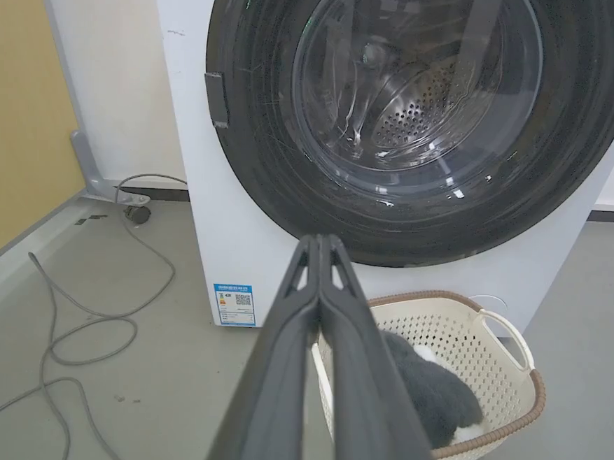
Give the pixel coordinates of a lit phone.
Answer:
Not found
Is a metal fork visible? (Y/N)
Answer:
N
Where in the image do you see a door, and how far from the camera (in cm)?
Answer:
(421, 115), 47.4cm
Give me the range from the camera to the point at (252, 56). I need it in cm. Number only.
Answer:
38.6
